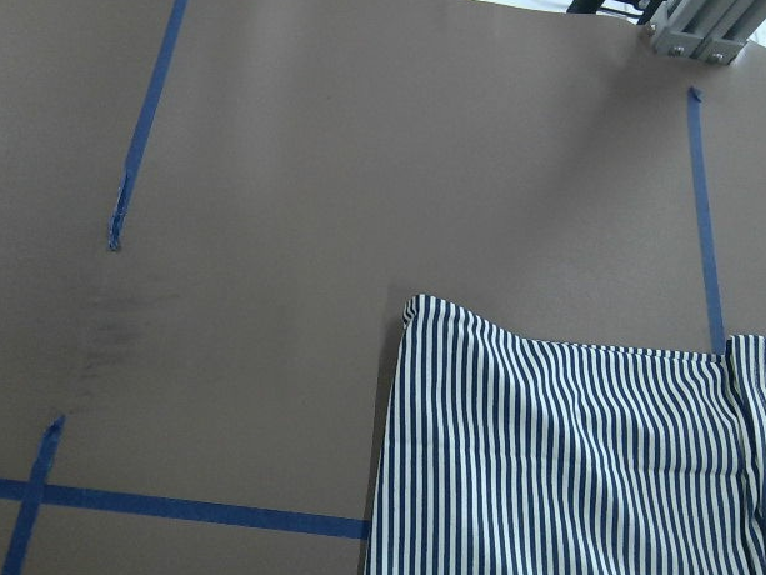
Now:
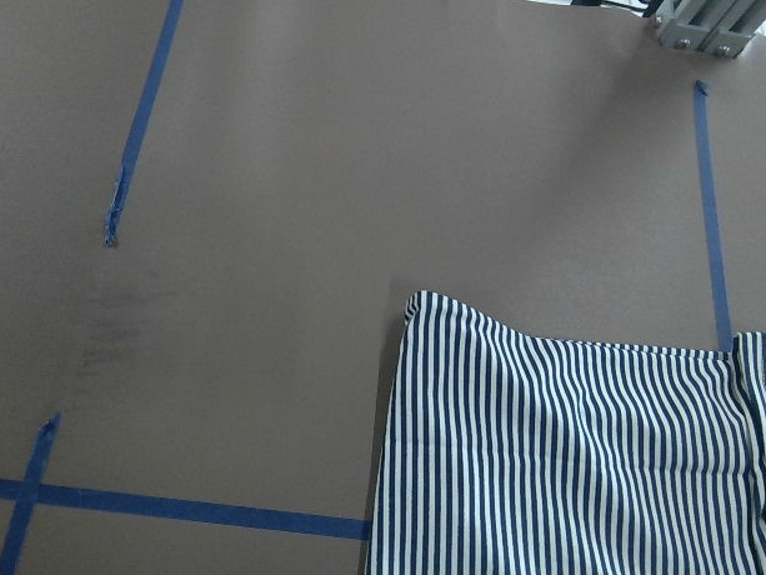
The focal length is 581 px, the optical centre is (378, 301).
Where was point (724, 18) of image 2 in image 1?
[716, 25]
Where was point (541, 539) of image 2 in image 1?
[538, 538]
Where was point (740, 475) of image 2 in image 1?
[733, 476]
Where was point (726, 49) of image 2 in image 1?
[719, 56]
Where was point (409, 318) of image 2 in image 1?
[407, 321]
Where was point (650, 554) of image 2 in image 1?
[645, 553]
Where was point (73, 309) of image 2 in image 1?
[77, 312]
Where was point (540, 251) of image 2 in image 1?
[536, 256]
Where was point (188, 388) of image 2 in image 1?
[190, 390]
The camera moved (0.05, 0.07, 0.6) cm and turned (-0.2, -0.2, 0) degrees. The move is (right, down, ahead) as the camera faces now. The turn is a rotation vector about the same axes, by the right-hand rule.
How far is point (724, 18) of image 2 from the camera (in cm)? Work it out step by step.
Match in image 1: (716, 25)
Lens distortion: small
Without the rotation = (716, 25) rotated by (0.2, 0.2, 0) degrees = (719, 22)
Shift in x = 719 - 724 = -5 px, too small to triangulate
Depth: about 42.5 cm
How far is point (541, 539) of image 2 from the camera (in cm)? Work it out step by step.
Match in image 1: (538, 538)
Lens distortion: small
Without the rotation = (538, 538) rotated by (0.2, 0.2, 0) degrees = (540, 536)
Shift in y = 536 - 539 = -3 px, too small to triangulate
Depth: about 32.0 cm
